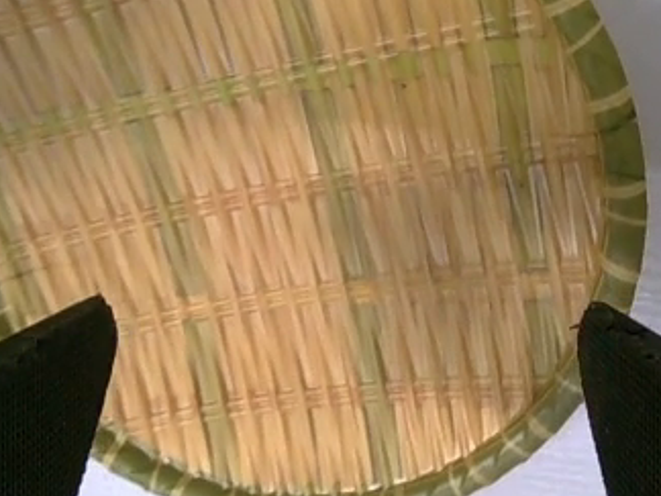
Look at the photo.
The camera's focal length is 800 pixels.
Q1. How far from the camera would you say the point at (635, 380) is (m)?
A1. 0.114

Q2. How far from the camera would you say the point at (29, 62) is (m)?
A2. 0.198

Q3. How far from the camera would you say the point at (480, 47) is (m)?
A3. 0.170

